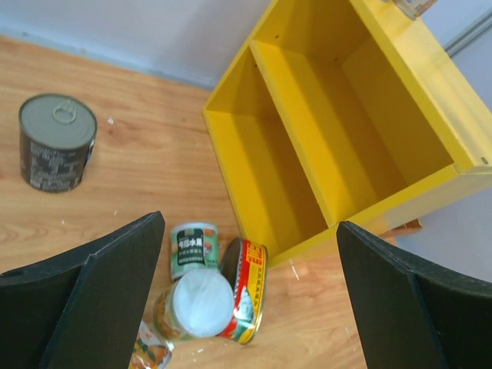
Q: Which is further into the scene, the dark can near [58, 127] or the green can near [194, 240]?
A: the green can
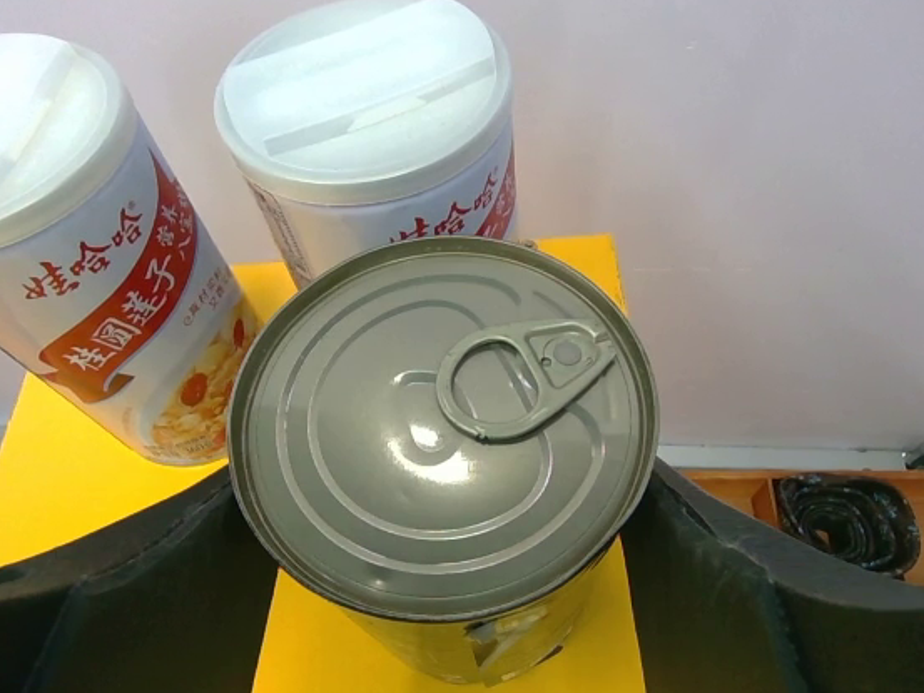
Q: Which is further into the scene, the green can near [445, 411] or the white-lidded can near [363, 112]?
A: the white-lidded can
